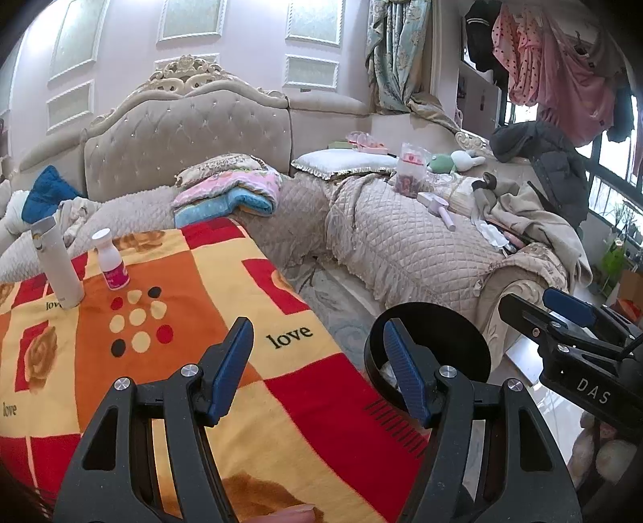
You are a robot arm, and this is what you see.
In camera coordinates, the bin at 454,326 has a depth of three hundred seventy-six millimetres.
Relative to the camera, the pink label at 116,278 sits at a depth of three hundred thirty-four millimetres.
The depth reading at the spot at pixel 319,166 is one thousand four hundred fifty-eight millimetres.
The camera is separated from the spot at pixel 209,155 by one thousand three hundred thirty-six millimetres.
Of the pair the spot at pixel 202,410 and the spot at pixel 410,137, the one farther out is the spot at pixel 410,137.
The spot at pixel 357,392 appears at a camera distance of two hundred forty-four millimetres.
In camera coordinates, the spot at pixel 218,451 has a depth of one hundred sixty-seven millimetres.
